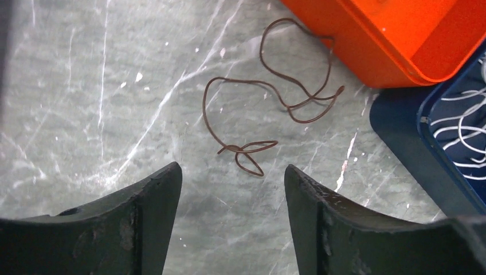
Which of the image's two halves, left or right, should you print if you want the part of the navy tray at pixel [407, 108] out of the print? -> Left.
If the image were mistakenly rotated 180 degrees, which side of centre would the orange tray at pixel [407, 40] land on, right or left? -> Left.
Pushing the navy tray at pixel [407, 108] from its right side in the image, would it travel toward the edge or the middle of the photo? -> The middle.
